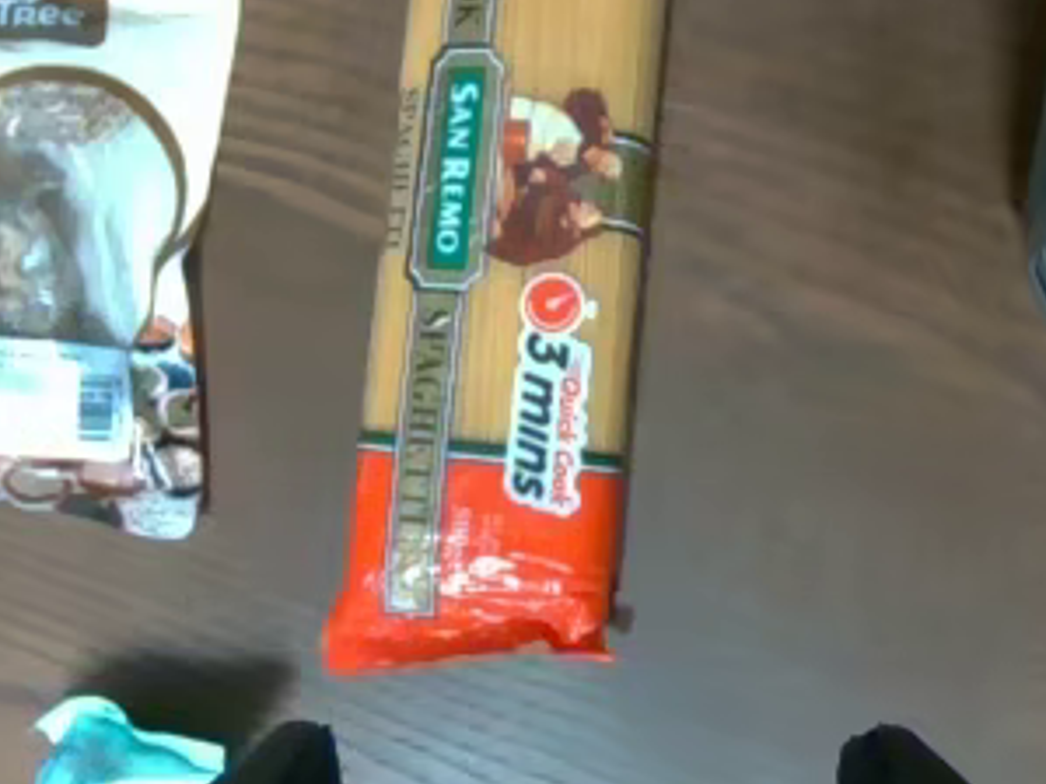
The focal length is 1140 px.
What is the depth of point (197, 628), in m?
0.40
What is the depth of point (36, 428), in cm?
37.8
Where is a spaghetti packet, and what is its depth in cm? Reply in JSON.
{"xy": [491, 456], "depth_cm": 35.9}
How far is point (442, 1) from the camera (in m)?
0.38
